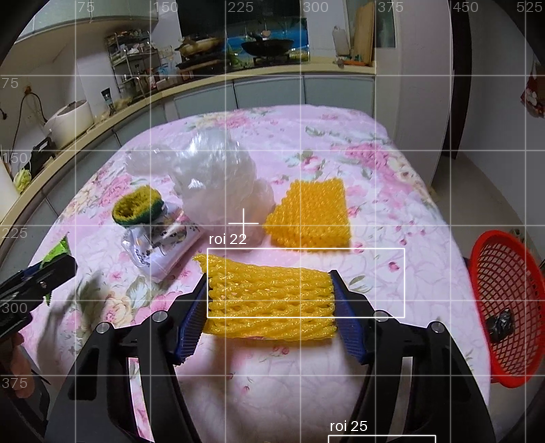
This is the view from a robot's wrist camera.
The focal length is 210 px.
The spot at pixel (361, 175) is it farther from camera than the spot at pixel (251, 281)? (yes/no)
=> yes
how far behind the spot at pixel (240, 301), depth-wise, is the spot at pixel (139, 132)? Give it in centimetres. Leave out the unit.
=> 70.7
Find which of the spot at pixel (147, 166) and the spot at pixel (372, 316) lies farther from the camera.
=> spot at pixel (147, 166)
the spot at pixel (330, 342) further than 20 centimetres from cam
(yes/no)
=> no
